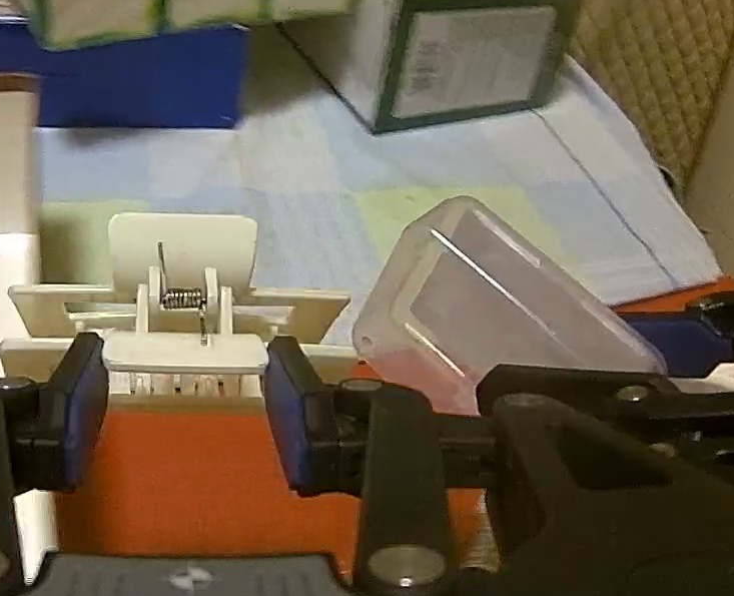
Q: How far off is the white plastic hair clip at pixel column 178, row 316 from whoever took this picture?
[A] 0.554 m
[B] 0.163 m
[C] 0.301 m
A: [B] 0.163 m
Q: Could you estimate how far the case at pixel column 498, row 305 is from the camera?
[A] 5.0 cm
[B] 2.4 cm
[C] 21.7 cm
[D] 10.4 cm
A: [C] 21.7 cm
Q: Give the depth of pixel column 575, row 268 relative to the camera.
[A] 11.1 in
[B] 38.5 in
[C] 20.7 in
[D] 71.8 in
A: [C] 20.7 in
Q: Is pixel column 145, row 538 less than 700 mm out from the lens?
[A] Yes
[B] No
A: [A] Yes
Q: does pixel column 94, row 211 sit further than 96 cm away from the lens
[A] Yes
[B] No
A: [B] No
